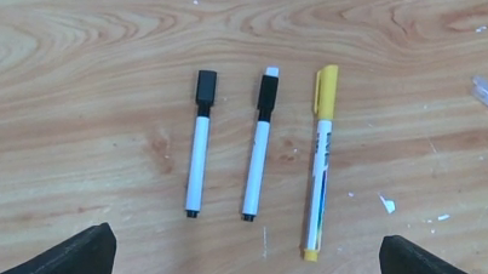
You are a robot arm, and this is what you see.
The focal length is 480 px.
Say left or right: where is the gripper relative to the yellow pen @ column 327, row 79 in the picture? left
Is the white pen @ column 268, row 92 located right or left of the gripper in the camera view? right
Would moving the gripper ahead by 14 centimeters carry its fingertips past the white pen @ column 268, row 92? nope
